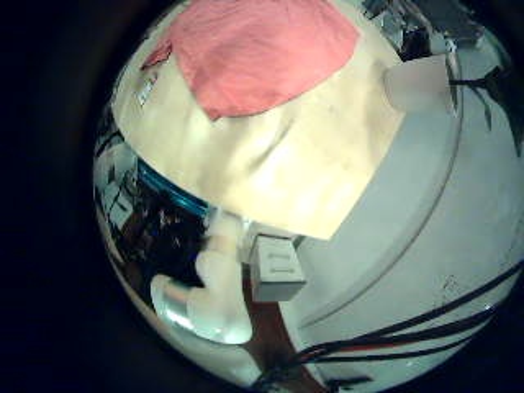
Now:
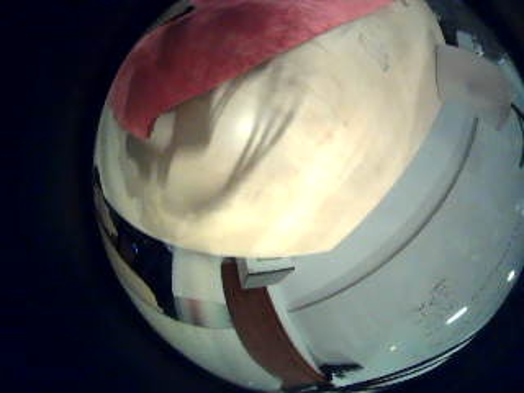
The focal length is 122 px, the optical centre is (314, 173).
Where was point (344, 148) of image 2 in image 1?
[315, 152]
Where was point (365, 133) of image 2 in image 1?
[326, 144]
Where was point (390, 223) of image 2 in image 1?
[392, 227]
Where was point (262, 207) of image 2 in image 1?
[277, 181]
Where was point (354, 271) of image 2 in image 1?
[363, 278]
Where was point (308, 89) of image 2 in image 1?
[294, 129]
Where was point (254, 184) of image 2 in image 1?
[274, 167]
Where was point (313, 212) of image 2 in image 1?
[305, 190]
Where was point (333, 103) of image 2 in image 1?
[305, 133]
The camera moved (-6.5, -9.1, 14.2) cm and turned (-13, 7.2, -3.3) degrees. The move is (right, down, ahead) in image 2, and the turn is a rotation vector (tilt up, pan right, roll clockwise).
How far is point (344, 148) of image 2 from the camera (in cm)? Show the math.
In image 1: (315, 152)
Lens distortion: small
With the camera's turn undone = (315, 152) rotated by (13, -7.2, 3.3) degrees = (301, 121)
Disparity in x = 301 − 344 = -43 px
Pixels from centre = 301 − 314 = -13 px
Depth = (focal length × move right − pixels from centre × move ahead) ÷ disparity = (122 × (-6.5) − (-13) × 14.2) ÷ (-43) = (-793 − (-184.6)) ÷ (-43) = -608.4 ÷ (-43) = 14.1 cm
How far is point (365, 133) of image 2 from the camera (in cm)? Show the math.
In image 1: (326, 144)
Lens distortion: small
With the camera's turn undone = (326, 144) rotated by (13, -7.2, 3.3) degrees = (314, 113)
Disparity in x = 314 − 365 = -51 px
Pixels from centre = 314 − 314 = 0 px
Depth = (focal length × move right − pixels from centre × move ahead) ÷ disparity = (122 × (-6.5) − 0 × 14.2) ÷ (-51) = (-793 − 0) ÷ (-51) = -793 ÷ (-51) = 15.5 cm
